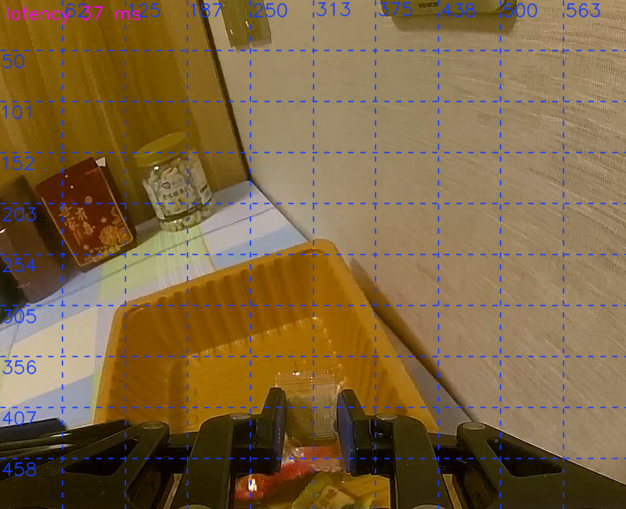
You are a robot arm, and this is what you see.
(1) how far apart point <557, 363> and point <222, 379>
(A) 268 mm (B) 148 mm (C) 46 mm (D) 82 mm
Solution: A
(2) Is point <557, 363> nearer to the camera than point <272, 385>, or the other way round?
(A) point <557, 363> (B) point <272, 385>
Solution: A
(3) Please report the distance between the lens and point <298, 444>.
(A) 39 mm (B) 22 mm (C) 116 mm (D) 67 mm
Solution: C
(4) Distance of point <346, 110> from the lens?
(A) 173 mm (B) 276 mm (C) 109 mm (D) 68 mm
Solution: B
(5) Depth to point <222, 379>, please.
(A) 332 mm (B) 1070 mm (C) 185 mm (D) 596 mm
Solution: A
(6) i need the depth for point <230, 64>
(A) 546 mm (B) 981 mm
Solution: A
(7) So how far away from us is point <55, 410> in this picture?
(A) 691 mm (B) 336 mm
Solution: B
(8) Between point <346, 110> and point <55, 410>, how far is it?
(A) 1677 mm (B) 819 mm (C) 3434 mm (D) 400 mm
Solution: D
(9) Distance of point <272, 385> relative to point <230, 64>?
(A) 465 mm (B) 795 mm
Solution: A
